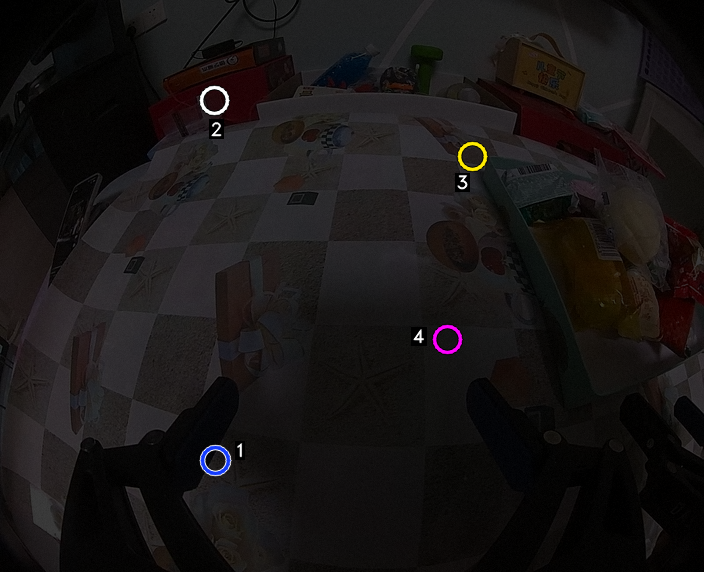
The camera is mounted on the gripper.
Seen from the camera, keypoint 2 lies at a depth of 37.7 centimetres.
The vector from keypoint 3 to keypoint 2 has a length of 49.4 centimetres.
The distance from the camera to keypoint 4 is 14.6 centimetres.
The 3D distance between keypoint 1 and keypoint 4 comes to 14.7 centimetres.
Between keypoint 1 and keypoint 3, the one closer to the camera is keypoint 1.
